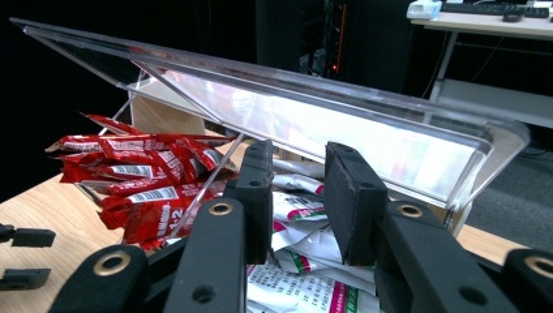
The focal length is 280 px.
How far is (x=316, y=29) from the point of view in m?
1.777

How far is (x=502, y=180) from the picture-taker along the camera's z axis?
1442mm

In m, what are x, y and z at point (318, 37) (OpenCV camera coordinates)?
(0.277, -0.769, 1.827)

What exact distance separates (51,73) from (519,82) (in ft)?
6.944

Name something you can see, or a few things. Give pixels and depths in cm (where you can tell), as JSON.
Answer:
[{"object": "white sachets", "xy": [307, 279], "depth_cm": 15.5}, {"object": "tilted lid", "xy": [326, 111]}]

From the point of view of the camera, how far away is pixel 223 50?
1535 mm

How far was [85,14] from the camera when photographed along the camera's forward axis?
1016 mm

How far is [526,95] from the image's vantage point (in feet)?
4.570

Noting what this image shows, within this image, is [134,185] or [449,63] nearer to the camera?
[134,185]

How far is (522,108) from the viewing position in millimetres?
1402

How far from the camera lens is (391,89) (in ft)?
5.124

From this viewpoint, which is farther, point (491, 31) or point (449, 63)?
point (449, 63)

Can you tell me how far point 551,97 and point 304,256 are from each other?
178.9 cm

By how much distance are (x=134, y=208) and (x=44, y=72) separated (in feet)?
3.648

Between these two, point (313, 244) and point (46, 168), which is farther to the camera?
point (46, 168)

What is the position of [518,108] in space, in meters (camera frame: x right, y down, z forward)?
(1.215, -0.237, 1.410)

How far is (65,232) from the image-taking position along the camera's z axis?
0.441 m

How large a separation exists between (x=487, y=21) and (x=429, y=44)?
508mm
